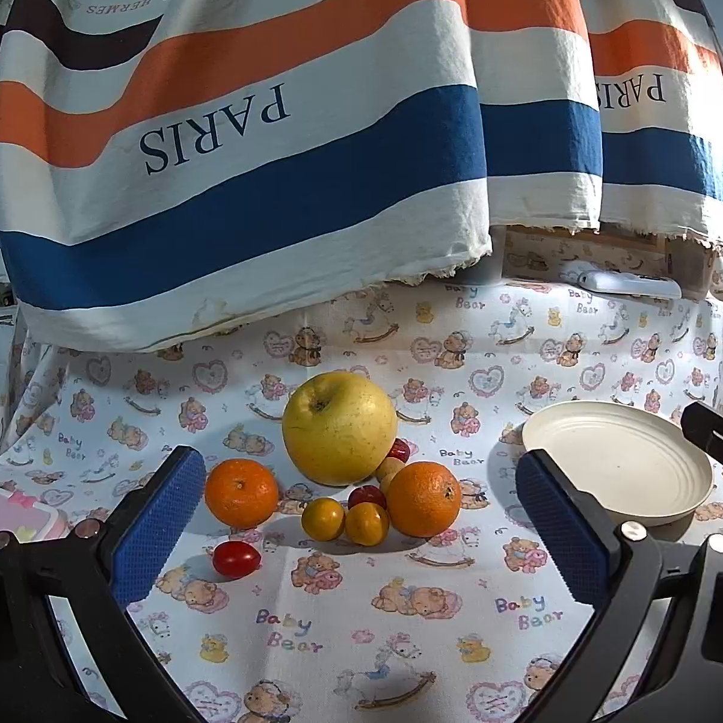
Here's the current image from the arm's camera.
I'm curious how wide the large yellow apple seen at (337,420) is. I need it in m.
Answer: Around 0.081 meters across.
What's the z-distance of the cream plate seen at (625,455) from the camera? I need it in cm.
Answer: Close to 26.9 centimeters.
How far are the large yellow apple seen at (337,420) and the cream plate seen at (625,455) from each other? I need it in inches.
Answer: I'd say 10.7 inches.
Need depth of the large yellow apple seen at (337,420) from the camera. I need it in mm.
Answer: Estimated at 242 millimeters.
